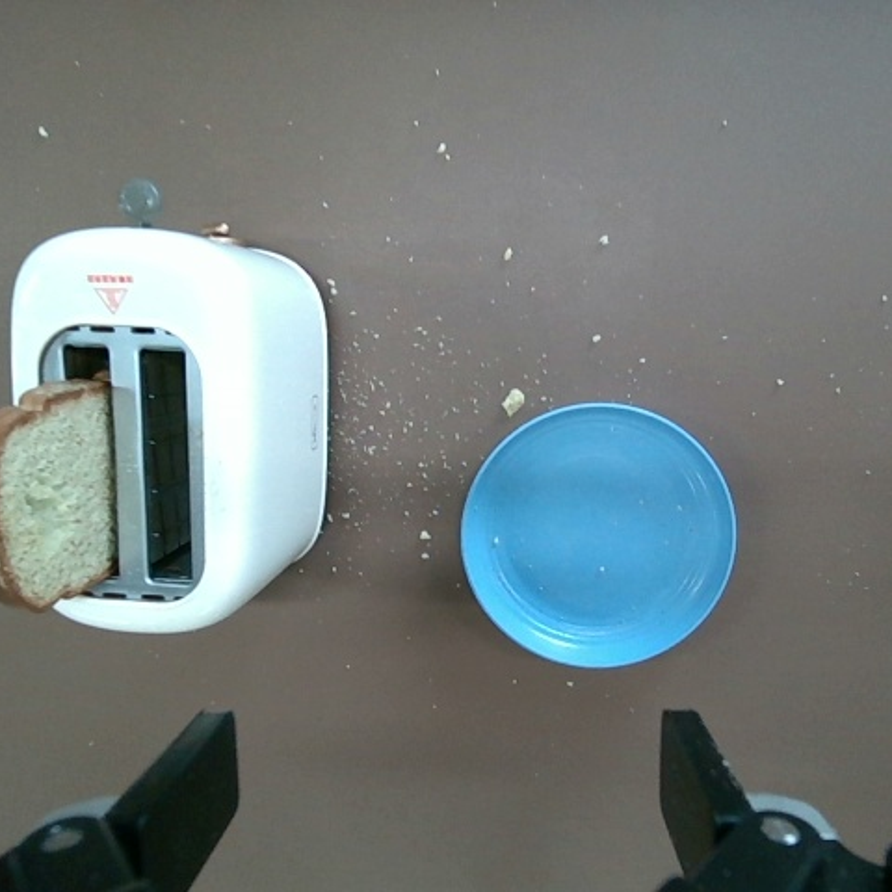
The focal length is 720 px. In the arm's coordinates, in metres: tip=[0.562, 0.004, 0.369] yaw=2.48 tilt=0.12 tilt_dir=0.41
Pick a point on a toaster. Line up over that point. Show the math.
Toaster: at (203, 329)
Going straight down, the gripper lands at: (510, 445)
Offset right in the image ≈ -0.152 m
Offset up in the image ≈ 0.087 m
Image right, in the arm's axes = (cos(yaw), sin(yaw)) = (cos(2.48), sin(2.48)) = (-0.789, 0.614)
Image up, in the arm's axes = (-sin(yaw), cos(yaw)) = (-0.614, -0.789)
Move = offset right × image right + offset up × image up = -0.152 × (-0.789, 0.614) + 0.087 × (-0.614, -0.789) = (0.067, -0.162) m
Goal = tip + move = (0.562, 0.004) + (0.067, -0.162) = (0.629, -0.158) m
Length of the move = √(0.067² + (-0.162)²) = 0.175 m
Lined up before the move (within 0.02 m)? 0.175 ≥ 0.02, so no
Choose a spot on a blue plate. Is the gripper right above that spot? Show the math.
Blue plate: at (599, 534)
Going straight down, the gripper lands at: (510, 445)
Offset right in the image ≈ 0.065 m
Offset up in the image ≈ -0.071 m
Image right, in the arm's axes = (cos(yaw), sin(yaw)) = (cos(2.48), sin(2.48)) = (-0.789, 0.614)
Image up, in the arm's axes = (-sin(yaw), cos(yaw)) = (-0.614, -0.789)
Move = offset right × image right + offset up × image up = 0.065 × (-0.789, 0.614) + (-0.071) × (-0.614, -0.789) = (-0.008, 0.096) m
Goal = tip + move = (0.562, 0.004) + (-0.008, 0.096) = (0.554, 0.100) m
Length of the move = √((-0.008)² + 0.096²) = 0.096 m
Lined up (within 0.02 m)? 0.096 ≥ 0.02, so no
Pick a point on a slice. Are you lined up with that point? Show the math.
Slice: at (38, 465)
Going straight down, the gripper lands at: (510, 445)
Offset right in the image ≈ -0.217 m
Offset up in the image ≈ 0.026 m (measured in the arm's xy plane; from this camera angle, the point appears below the landing spot)
Image right, in the arm's axes = (cos(yaw), sin(yaw)) = (cos(2.48), sin(2.48)) = (-0.789, 0.614)
Image up, in the arm's axes = (-sin(yaw), cos(yaw)) = (-0.614, -0.789)
Move = offset right × image right + offset up × image up = -0.217 × (-0.789, 0.614) + 0.026 × (-0.614, -0.789) = (0.155, -0.154) m
Goal = tip + move = (0.562, 0.004) + (0.155, -0.154) = (0.717, -0.150) m
Length of the move = √(0.155² + (-0.154)²) = 0.218 m
Lined up (within 0.02 m)? 0.218 ≥ 0.02, so no
